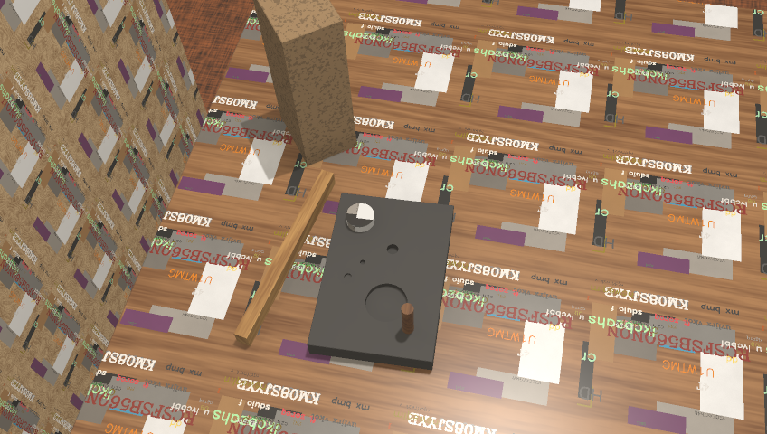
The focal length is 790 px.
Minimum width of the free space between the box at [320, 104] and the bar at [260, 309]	3 centimeters
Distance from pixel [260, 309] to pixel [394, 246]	17 centimeters
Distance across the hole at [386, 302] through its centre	5 centimeters
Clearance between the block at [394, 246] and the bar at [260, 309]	2 centimeters
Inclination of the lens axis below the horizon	58°
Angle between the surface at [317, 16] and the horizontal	0°
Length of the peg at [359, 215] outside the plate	1 centimeter
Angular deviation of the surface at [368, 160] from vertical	90°
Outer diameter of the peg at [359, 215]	3 centimeters
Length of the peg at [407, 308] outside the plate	5 centimeters
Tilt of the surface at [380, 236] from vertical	90°
